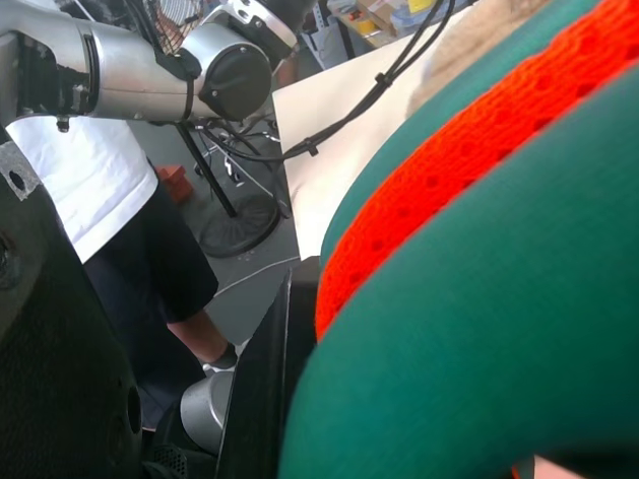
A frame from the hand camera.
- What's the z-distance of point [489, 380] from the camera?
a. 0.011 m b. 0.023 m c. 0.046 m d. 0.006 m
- c. 0.046 m
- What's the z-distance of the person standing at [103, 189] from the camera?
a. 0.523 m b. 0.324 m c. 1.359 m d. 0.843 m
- a. 0.523 m
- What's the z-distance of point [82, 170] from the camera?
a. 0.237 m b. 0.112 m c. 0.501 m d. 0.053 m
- c. 0.501 m
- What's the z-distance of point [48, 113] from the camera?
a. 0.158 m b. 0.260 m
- b. 0.260 m
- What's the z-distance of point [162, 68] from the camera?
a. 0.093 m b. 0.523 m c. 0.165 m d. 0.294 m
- d. 0.294 m
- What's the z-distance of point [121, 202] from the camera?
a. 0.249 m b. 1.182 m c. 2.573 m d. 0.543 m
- d. 0.543 m
